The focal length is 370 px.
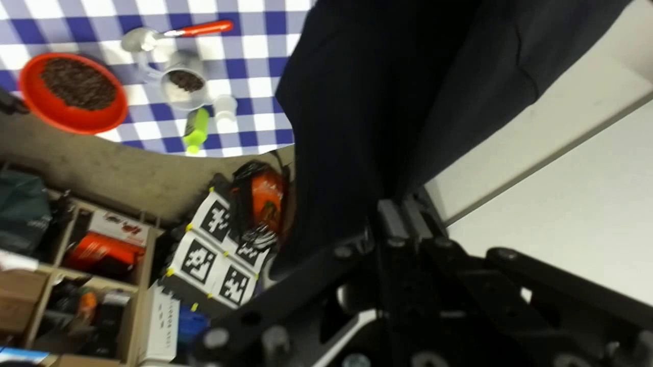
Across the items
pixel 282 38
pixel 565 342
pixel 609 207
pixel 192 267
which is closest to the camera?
pixel 565 342

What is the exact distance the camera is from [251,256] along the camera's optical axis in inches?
86.33

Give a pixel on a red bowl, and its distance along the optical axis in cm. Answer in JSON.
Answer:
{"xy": [71, 122], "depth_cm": 72.3}

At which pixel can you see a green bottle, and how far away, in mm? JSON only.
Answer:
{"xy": [196, 127], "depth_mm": 748}

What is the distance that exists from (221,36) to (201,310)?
175.1cm

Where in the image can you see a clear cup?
(191,61)

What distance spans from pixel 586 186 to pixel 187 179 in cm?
181.7

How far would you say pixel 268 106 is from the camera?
82.1 cm

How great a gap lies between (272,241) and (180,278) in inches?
20.59

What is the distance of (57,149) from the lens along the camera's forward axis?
178.0 centimetres

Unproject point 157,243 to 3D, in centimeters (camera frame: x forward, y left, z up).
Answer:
(213.8, 96.6, -33.9)

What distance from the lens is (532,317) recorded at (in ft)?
0.288

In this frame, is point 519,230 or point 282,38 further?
point 519,230

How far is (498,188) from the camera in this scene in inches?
57.67

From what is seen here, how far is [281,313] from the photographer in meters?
0.093

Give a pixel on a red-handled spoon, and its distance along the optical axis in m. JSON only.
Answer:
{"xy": [204, 29], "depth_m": 0.666}

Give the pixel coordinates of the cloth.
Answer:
(357, 101)

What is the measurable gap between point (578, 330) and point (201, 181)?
6.988ft

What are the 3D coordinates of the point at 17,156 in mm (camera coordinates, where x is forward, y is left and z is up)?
(1767, 1461, 131)

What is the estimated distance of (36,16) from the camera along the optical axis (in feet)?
2.034

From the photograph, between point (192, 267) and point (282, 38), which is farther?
point (192, 267)

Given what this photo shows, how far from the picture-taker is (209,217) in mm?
2033
